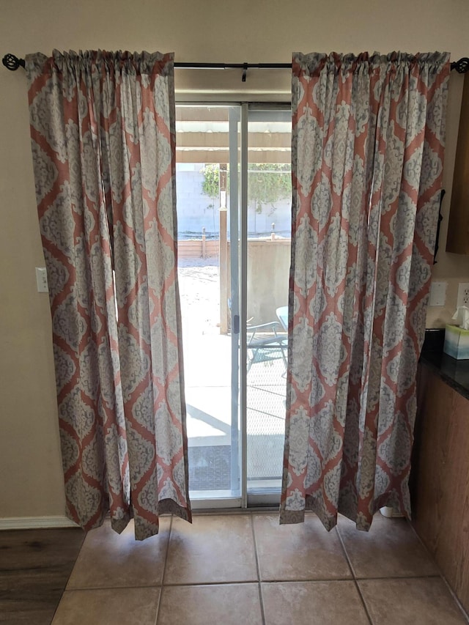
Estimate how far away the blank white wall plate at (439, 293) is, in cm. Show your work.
Endpoints: (439, 280), (436, 306)
Physical size ≈ 12.4 cm
Apparent size = √((439 - 436)² + (306 - 280)²) = 26 px
Focal length ≈ 400 px
Depth = focal length × physical size / apparent size = 400 × 12.4 / 26 = 190.8 cm
